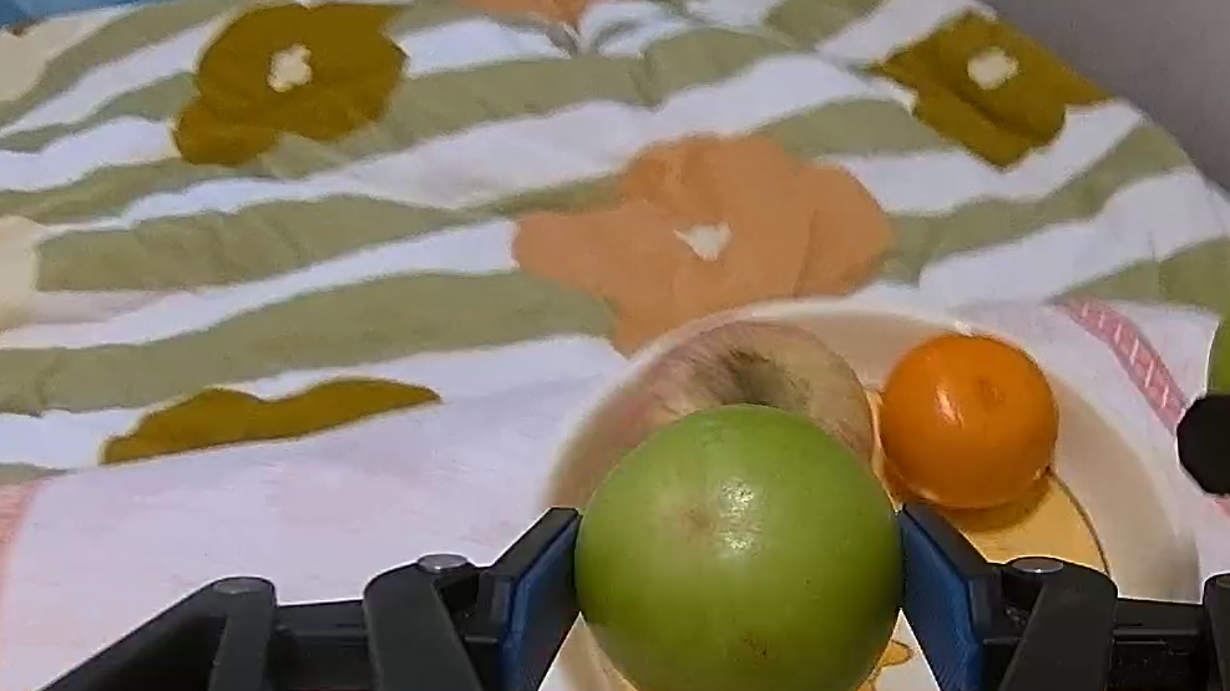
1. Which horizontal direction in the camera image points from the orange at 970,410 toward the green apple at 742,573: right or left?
left
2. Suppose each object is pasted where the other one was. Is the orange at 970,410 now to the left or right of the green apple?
left
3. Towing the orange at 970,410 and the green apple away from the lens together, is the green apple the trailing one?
yes
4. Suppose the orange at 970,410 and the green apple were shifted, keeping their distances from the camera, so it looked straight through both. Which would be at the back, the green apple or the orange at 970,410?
the orange
